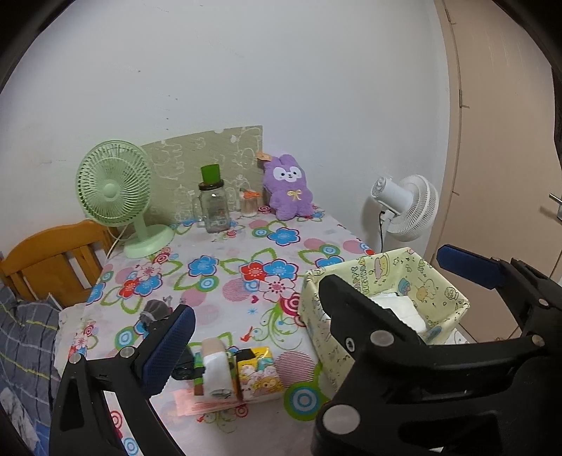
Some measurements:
1. Suppose I mirror this picture across its vertical axis. Would the white floor fan located at x=410, y=201 then appear on the left or right?
Left
2. Which half of the picture (left or right) would you mask so that the part of the yellow-green cartoon-print box located at x=400, y=271 stays visible?
Left
3. Which image half, left or right, should the arm drop a lid in so it shares a side with the white floor fan located at x=410, y=201?
Right
4. Wedging a spacer between the green desk fan located at x=114, y=173 and the purple plush bunny, should it be placed just right or left of the green desk fan located at x=114, y=173 in the image?
Right
5. Laying a cloth over one half of the frame, left or right, which half leaves the green desk fan located at x=114, y=173 covered?
Left
6. If the green desk fan located at x=114, y=173 were put where the purple plush bunny is and the purple plush bunny where the green desk fan located at x=114, y=173 is, would the purple plush bunny be moving away from the camera?
No
